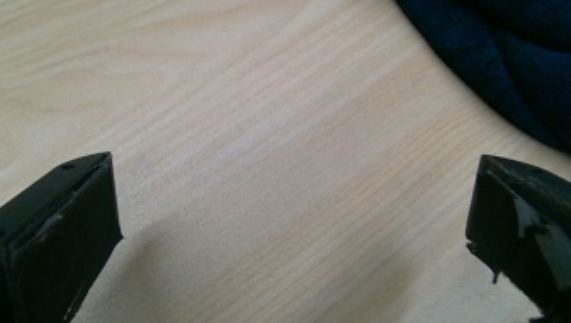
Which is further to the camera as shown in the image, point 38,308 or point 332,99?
point 332,99

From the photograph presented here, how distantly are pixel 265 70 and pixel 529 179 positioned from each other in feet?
0.30

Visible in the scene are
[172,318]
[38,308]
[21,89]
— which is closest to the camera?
[38,308]

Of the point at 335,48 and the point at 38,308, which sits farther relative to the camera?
the point at 335,48

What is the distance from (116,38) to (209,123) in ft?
0.18

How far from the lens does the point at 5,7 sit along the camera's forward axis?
0.14 metres

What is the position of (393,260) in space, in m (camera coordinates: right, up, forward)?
(0.032, -0.030, 0.115)

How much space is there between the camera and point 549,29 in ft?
0.44

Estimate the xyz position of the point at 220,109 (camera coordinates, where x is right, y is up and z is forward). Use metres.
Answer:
(-0.023, 0.019, 0.130)

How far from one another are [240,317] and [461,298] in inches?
2.55

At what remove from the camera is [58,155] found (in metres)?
0.12

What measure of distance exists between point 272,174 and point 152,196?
39 mm

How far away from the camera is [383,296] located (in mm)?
110

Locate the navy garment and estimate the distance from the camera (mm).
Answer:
(525, 38), 139 mm

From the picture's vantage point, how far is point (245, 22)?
0.15 metres

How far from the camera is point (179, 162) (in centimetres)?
11.9

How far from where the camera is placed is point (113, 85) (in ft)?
0.42

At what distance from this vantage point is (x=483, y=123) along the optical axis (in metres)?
0.14
